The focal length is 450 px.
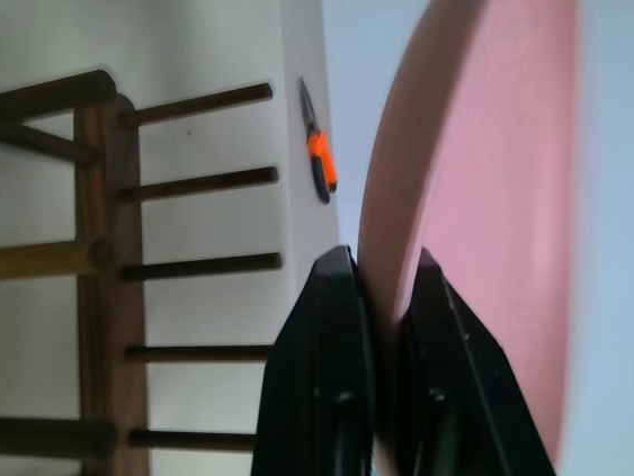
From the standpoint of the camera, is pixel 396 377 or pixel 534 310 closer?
pixel 396 377

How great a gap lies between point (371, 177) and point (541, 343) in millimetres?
169

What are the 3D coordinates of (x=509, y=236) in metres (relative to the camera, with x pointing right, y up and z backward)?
(0.084, 0.001, -0.193)

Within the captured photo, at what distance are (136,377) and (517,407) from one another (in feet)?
0.591

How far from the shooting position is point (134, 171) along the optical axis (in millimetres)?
208

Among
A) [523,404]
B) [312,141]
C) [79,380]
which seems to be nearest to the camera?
[523,404]

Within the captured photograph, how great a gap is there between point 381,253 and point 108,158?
0.162m

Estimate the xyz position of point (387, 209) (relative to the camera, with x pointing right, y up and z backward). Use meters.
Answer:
(0.011, 0.005, -0.071)

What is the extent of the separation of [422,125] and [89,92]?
79mm

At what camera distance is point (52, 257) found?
10.0cm

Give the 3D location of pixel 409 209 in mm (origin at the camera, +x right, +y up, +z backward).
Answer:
(14, 4, -67)

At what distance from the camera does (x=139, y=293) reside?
208 mm

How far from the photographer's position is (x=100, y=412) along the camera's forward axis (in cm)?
18.2

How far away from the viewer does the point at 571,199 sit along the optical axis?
8.44 inches

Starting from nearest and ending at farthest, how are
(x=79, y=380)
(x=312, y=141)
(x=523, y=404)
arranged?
(x=523, y=404), (x=79, y=380), (x=312, y=141)

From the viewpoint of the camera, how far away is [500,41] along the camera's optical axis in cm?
14.4

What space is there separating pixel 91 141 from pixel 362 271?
0.526ft

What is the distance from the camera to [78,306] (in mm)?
186

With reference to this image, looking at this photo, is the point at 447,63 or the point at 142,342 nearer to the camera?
the point at 447,63

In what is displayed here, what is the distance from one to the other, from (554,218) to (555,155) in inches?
1.19

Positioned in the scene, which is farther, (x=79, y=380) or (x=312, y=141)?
(x=312, y=141)

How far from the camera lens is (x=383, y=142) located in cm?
7.5

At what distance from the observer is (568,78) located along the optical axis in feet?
0.607
